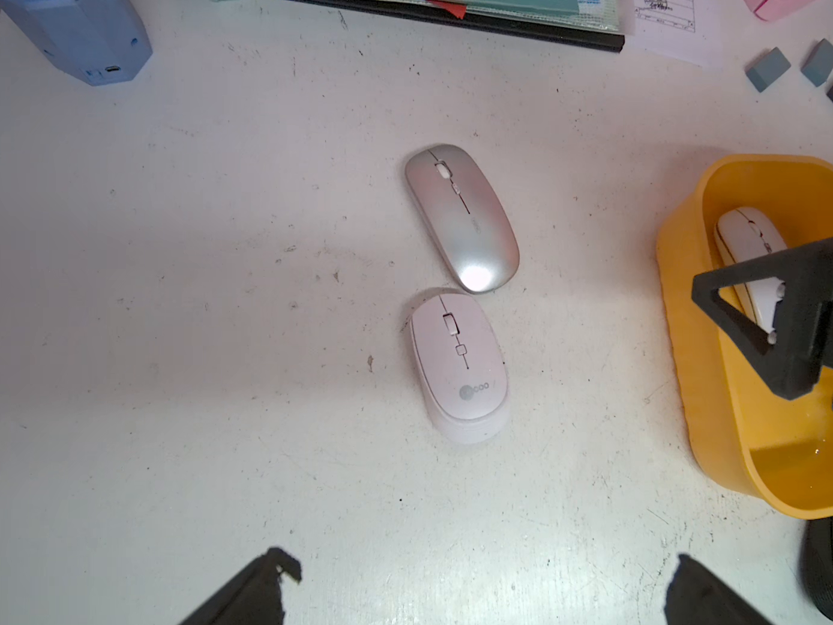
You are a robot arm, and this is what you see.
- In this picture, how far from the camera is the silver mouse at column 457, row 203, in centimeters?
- 30.0 cm
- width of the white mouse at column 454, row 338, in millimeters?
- 57 mm
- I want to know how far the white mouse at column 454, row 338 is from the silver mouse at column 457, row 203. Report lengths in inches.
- 3.9 in
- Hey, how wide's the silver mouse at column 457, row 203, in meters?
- 0.058 m
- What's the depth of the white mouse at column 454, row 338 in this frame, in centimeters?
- 27.2 cm
